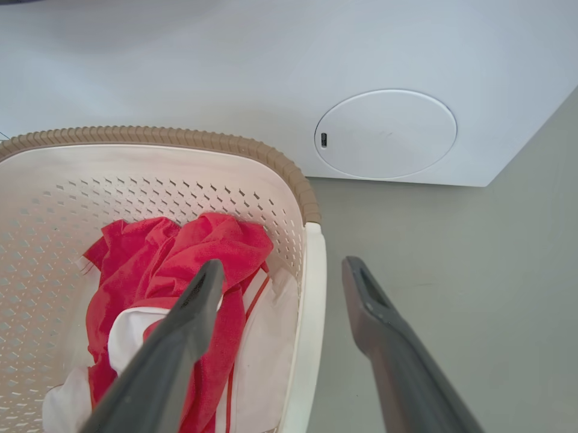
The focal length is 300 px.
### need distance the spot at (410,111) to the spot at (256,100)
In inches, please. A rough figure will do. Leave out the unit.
4

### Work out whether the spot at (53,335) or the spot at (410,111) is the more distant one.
spot at (53,335)

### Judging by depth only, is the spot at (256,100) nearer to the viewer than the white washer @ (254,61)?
No.

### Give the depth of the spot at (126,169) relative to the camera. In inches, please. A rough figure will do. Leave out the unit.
9

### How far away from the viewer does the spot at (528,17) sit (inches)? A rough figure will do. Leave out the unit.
5

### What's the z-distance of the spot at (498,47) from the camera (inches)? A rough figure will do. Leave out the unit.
6

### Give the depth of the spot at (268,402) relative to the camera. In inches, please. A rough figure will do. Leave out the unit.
9

